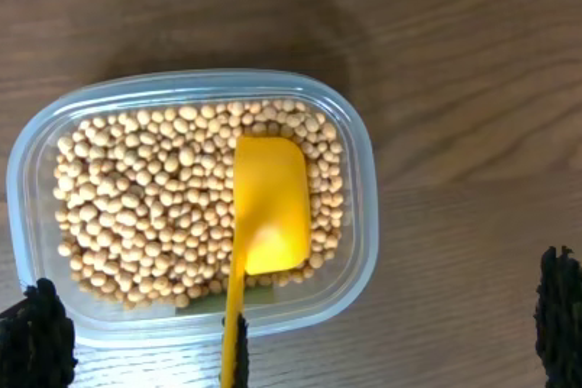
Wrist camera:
Question: Robot, how far forward along the approach axis is the beans near (148, 206) from your fingertips? (in centimetres) Round it. Number only.
Answer: 12

Question: How far off is the scoop near (270, 206) from the hand's fingertips? (in centimetres) Round it. Number only.
Answer: 11

Question: Need to know: does aligning with the beans near (148, 206) require a leftward move of the jaws?
Answer: Yes.

